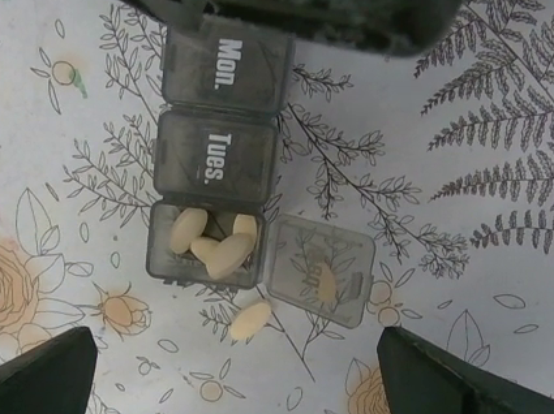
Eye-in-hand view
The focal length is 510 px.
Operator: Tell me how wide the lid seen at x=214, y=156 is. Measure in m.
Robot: 0.038
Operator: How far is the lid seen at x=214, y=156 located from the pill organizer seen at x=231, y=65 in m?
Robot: 0.028
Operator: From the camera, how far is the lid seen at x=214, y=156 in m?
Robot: 0.163
